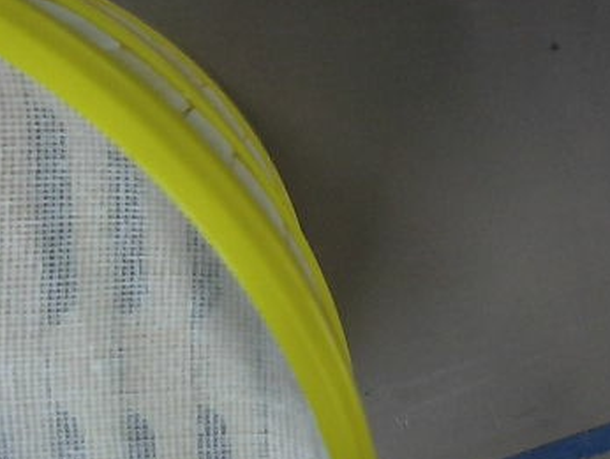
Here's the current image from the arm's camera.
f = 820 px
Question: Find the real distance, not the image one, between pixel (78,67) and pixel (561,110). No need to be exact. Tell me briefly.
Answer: As the crow flies, pixel (78,67) to pixel (561,110) is 17cm.

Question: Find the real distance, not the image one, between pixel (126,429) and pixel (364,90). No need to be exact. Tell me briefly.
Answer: As the crow flies, pixel (126,429) to pixel (364,90) is 12cm.

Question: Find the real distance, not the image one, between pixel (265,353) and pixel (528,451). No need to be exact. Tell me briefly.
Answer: As the crow flies, pixel (265,353) to pixel (528,451) is 14cm.

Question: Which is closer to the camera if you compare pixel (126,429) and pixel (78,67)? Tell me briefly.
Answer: In the depth comparison of pixel (126,429) and pixel (78,67), the closer one is pixel (78,67).

